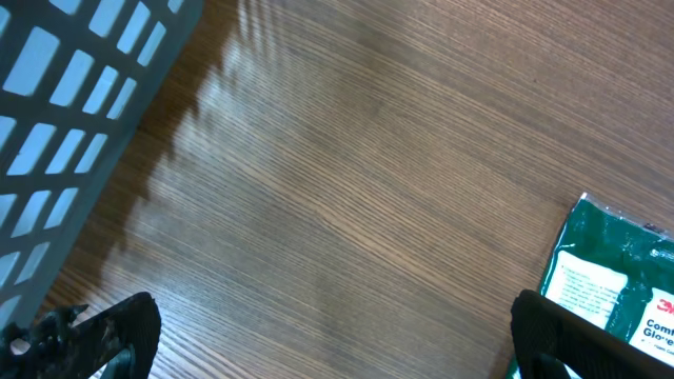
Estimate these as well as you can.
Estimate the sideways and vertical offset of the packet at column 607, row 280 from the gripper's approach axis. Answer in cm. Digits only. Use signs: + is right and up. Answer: (20, -10)
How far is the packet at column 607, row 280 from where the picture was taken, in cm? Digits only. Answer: 25
